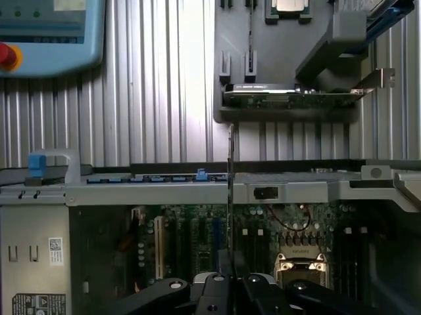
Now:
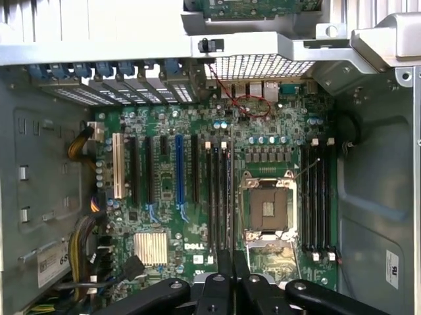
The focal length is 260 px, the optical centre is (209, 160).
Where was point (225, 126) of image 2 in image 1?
[261, 212]
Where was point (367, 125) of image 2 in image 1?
[403, 229]
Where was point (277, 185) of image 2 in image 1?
[310, 267]
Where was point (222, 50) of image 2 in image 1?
[276, 196]
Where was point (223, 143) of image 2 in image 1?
[260, 230]
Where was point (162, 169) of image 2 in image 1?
[200, 250]
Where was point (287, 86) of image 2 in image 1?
hidden
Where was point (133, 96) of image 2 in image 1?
hidden
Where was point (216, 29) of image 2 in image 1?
[250, 116]
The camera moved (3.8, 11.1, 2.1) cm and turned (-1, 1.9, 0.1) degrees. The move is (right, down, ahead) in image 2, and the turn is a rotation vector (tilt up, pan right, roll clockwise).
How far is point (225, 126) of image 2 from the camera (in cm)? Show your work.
Same point in image 1: (261, 212)
Lens distortion: small
Corrected for the turn = (261, 212) rotated by (1, -1.9, -0.1) degrees = (252, 207)
Disparity in y = 207 - 126 = 81 px
Pixels from centre = 207 - 160 = 47 px
Depth = (focal length * move down - pixels from centre * move ahead) / disparity = (260 * 11.1 - 47 * 2.1) / 81 = (2886 - 98.7) / 81 = 2787.3 / 81 = 34.4 cm
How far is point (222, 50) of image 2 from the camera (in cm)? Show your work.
Same point in image 1: (276, 196)
Lens distortion: small
Corrected for the turn = (276, 196) rotated by (1, -1.9, -0.1) degrees = (267, 191)
Disparity in y = 191 - 50 = 141 px
Pixels from centre = 191 - 160 = 31 px
Depth = (focal length * move down - pixels from centre * move ahead) / disparity = (260 * 11.1 - 31 * 2.1) / 141 = (2886 - 65.1) / 141 = 2820.9 / 141 = 20.0 cm
